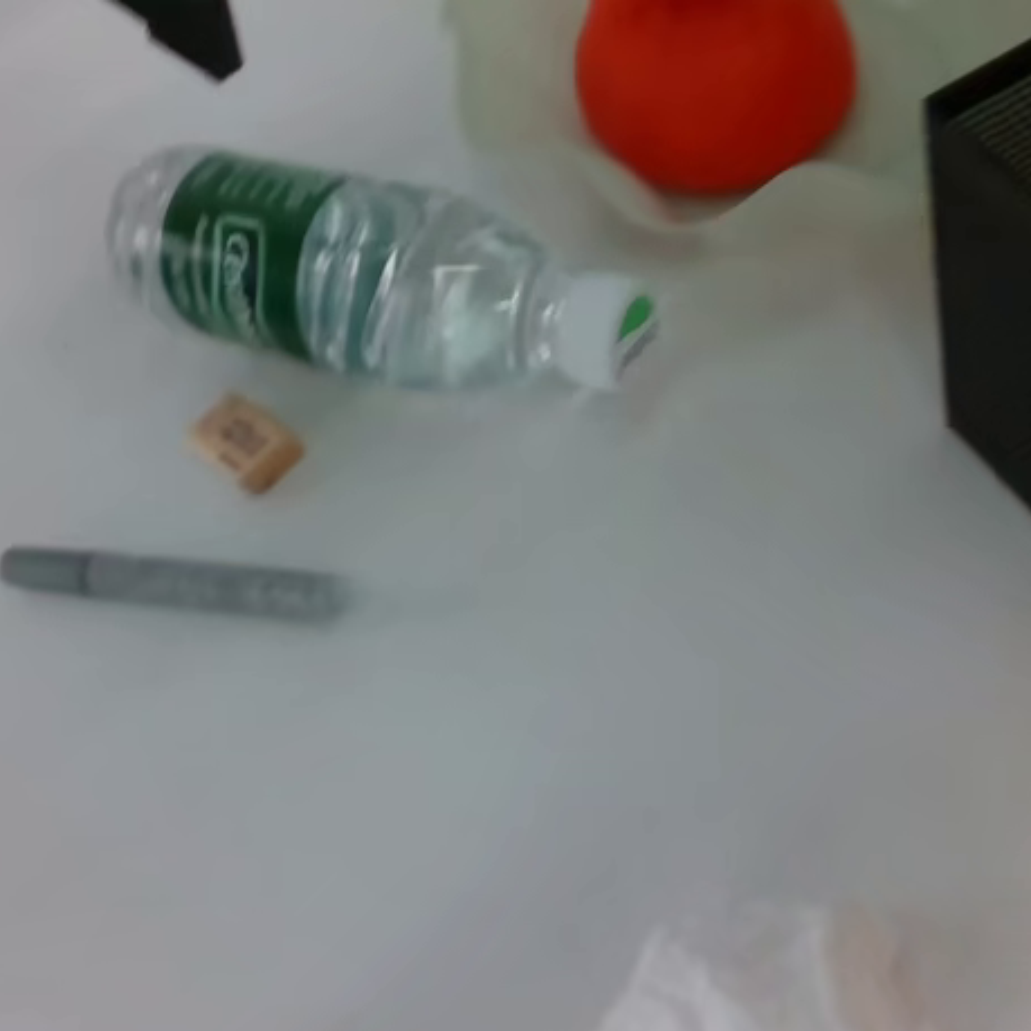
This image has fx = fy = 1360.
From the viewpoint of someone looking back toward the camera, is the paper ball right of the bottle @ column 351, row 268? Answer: no
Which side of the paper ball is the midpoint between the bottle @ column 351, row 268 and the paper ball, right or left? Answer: left
